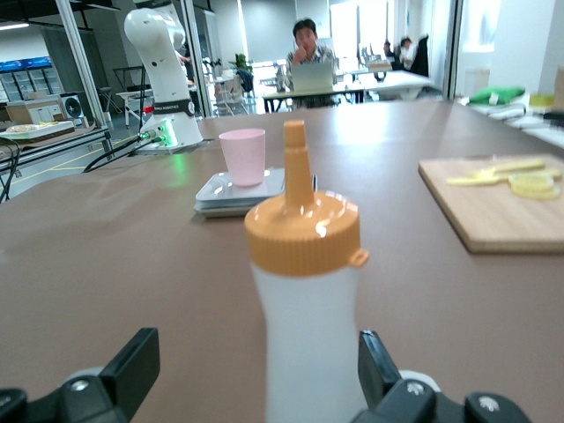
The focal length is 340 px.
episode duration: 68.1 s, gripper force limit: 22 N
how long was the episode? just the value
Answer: 68.1 s
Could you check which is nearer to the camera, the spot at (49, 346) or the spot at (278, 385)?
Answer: spot at (278, 385)
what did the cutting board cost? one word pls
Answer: Unknown
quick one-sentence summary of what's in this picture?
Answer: A gripper faces a squeeze bottle with an orange cap on a brown table, with a pink cup on a scale and a cutting board behind it, and a white robot arm and a person at a laptop in the background.
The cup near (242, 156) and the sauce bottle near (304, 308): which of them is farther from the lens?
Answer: cup
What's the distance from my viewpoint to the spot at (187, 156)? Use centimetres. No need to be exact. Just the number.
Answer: 99
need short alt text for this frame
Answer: Gripper facing an orange-capped squeeze bottle
